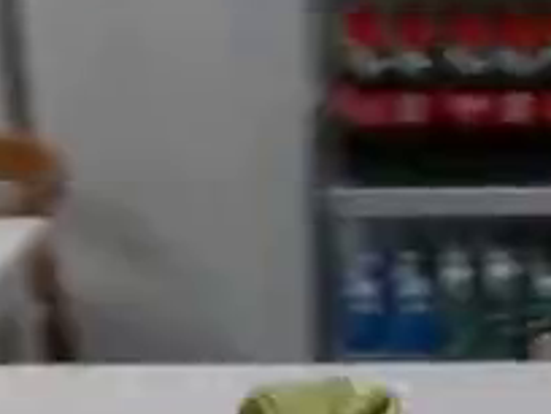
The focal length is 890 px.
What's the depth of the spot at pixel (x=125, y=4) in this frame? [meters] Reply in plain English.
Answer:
The spot at pixel (x=125, y=4) sits 1.87 meters from the camera.
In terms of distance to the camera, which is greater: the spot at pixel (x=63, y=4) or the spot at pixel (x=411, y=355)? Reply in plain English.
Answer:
Given the spot at pixel (x=63, y=4) and the spot at pixel (x=411, y=355), the farther one from the lens is the spot at pixel (x=63, y=4).
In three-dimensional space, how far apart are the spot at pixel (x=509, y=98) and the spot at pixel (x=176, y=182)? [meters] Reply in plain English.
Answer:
The actual distance between the spot at pixel (x=509, y=98) and the spot at pixel (x=176, y=182) is close to 0.86 meters.
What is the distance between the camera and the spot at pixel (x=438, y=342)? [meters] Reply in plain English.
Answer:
The z-distance from the camera to the spot at pixel (x=438, y=342) is 1.40 meters.
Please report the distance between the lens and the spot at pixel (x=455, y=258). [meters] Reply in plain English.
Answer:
From the viewpoint of this photo, the spot at pixel (x=455, y=258) is 1.44 meters away.
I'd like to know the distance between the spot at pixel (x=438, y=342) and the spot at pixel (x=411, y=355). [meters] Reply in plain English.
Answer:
The 3D distance between the spot at pixel (x=438, y=342) and the spot at pixel (x=411, y=355) comes to 0.05 meters.
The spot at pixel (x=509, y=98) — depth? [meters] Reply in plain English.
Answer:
Seen from the camera, the spot at pixel (x=509, y=98) lies at a depth of 1.32 meters.
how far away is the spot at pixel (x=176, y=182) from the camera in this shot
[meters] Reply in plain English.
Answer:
Measured from the camera, the spot at pixel (x=176, y=182) is 1.96 meters away.
